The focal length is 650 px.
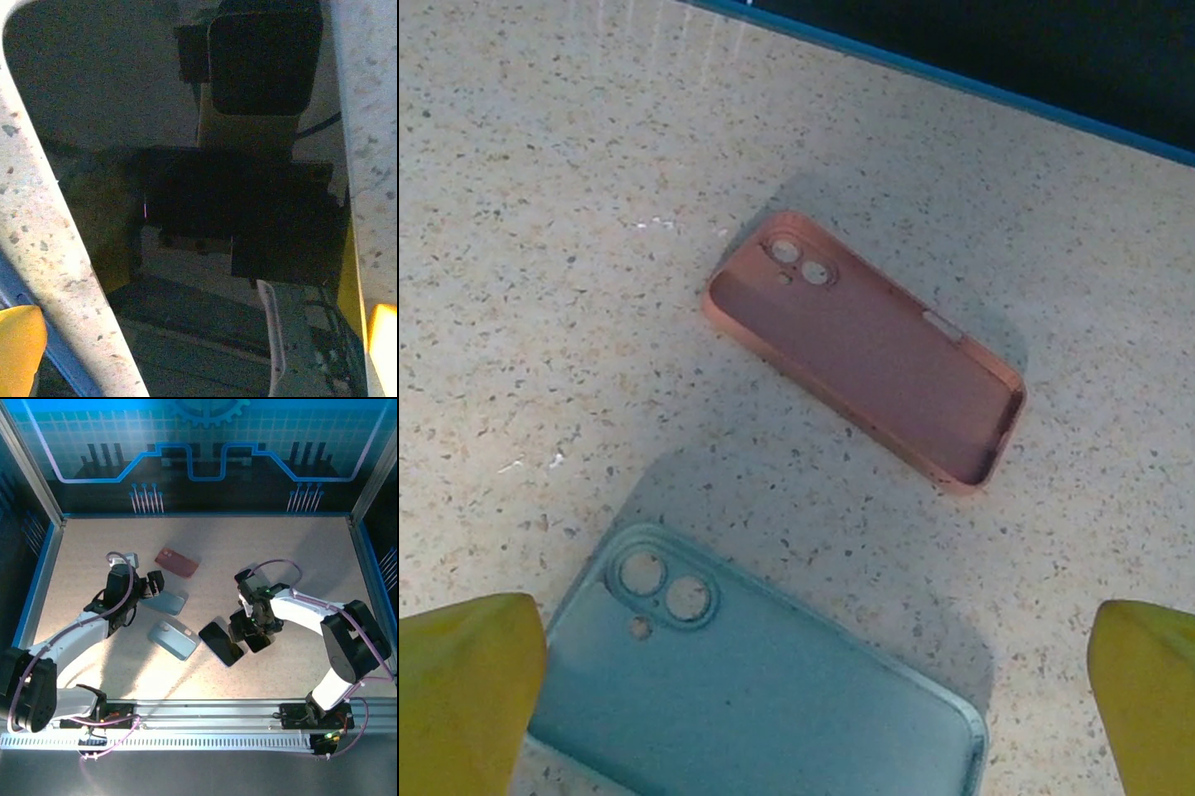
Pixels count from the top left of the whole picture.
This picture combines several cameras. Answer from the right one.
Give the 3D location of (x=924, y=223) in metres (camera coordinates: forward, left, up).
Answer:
(0.356, -0.071, 0.097)

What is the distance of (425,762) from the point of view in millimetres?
68

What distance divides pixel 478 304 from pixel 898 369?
0.179 metres

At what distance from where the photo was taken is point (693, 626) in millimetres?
221

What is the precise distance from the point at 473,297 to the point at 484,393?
0.142ft

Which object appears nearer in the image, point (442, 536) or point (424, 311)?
point (442, 536)

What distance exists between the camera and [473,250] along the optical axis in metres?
0.262

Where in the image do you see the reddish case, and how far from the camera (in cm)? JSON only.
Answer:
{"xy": [862, 348], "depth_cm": 29.7}

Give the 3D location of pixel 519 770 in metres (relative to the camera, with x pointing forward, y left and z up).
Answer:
(0.188, 0.081, -0.109)

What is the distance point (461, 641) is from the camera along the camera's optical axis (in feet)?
0.247

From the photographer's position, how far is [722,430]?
259 millimetres

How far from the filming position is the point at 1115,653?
3.36 inches

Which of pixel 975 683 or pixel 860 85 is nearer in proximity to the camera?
pixel 975 683

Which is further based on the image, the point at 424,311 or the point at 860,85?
the point at 860,85

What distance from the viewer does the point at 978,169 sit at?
39.5 cm

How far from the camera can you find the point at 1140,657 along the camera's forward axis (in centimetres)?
7.9

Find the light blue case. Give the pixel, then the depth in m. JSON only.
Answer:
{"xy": [755, 699], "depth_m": 0.216}

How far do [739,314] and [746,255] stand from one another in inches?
1.37

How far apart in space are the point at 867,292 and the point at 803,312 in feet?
0.123
